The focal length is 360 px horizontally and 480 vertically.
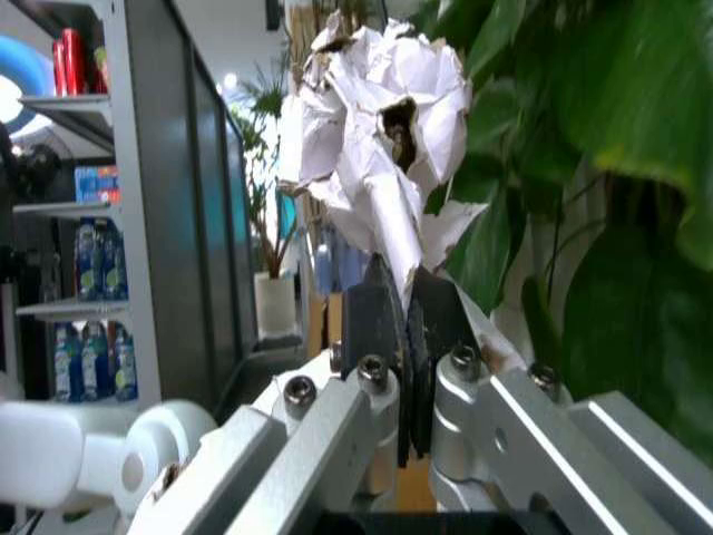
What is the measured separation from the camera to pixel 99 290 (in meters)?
1.155

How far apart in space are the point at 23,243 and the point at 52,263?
0.459ft

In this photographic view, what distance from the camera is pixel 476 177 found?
0.511 m

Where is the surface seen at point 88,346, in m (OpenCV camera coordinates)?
(-0.837, 0.181, 1.113)

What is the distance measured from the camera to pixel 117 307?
3.589ft

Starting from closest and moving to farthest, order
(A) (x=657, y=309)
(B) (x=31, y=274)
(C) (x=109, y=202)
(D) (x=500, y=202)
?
1. (A) (x=657, y=309)
2. (D) (x=500, y=202)
3. (C) (x=109, y=202)
4. (B) (x=31, y=274)

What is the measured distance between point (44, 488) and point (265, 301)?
9.291ft

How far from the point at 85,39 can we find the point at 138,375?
2.695ft

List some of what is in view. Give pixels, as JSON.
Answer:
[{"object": "paper wad", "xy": [375, 123]}]

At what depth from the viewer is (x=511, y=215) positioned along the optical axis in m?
0.463

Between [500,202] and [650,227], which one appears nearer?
[650,227]

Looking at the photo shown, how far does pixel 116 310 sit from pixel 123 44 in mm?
589

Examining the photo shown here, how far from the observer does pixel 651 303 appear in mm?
353

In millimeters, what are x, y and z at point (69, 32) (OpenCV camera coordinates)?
(-878, -542, 1089)

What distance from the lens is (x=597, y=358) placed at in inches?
15.47

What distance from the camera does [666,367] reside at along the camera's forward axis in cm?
32.8

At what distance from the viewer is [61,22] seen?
110.7 centimetres

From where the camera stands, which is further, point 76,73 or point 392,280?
point 76,73
